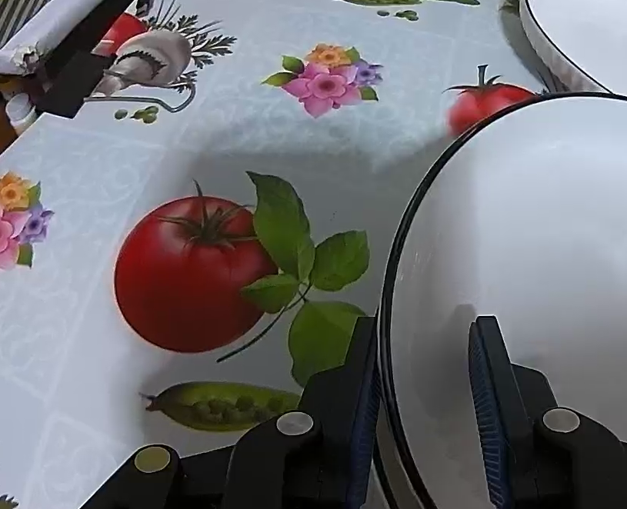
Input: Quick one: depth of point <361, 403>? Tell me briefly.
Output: It's about 8.8 centimetres away.
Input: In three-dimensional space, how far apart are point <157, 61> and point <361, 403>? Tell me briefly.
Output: Straight line: 23.3 centimetres.
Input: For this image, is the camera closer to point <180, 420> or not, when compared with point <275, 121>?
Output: yes
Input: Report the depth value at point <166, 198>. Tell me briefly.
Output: 20.3 centimetres.
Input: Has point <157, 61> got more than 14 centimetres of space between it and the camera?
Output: yes
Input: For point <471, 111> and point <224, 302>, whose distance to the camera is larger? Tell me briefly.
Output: Point <471, 111>, I'd say.
